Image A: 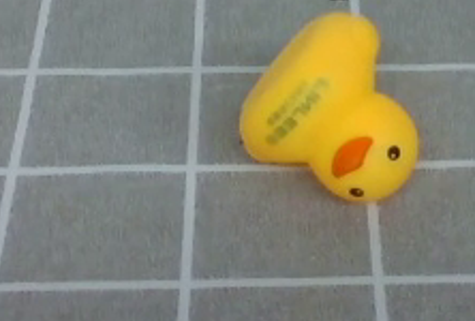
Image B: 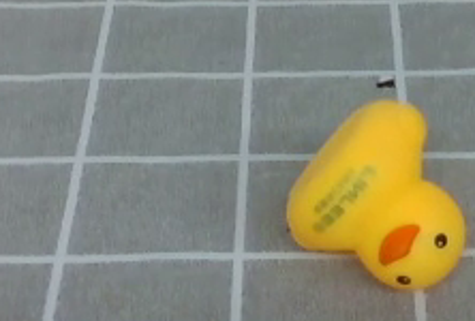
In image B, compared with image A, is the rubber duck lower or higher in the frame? lower
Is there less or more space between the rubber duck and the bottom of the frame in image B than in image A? less
